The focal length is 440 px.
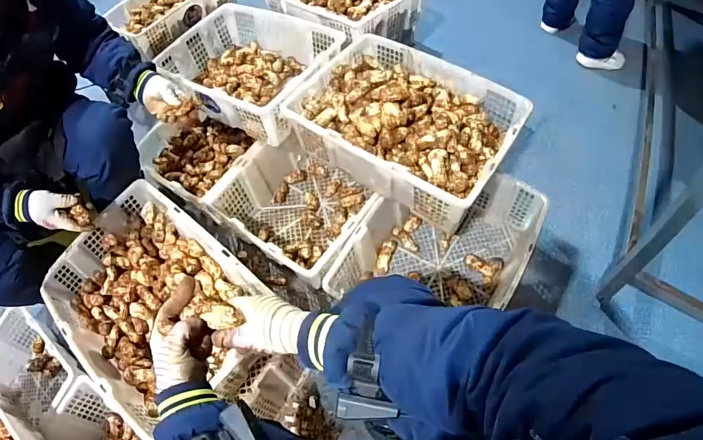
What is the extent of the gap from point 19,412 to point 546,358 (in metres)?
1.069

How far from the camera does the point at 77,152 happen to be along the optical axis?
812 mm

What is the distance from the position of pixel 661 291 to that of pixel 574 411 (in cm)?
91.2

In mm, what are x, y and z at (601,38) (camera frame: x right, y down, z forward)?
(930, -680, 1342)

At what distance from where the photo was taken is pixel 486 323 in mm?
394

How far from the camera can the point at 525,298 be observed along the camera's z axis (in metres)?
1.054

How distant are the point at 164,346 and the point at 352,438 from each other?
60.0cm

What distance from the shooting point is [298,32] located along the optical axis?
120.4cm

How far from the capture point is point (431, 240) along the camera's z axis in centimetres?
113.4

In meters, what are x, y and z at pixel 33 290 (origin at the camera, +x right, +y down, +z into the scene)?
(-0.687, 0.149, 0.757)

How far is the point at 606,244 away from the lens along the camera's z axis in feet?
3.554

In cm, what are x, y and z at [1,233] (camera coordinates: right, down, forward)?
(-72.9, 2.4, 70.0)

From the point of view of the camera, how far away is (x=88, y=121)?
80.5 cm

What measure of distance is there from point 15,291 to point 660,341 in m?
1.558

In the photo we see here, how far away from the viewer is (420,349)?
404mm

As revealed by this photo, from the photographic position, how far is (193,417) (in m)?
0.419

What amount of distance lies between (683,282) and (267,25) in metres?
1.462
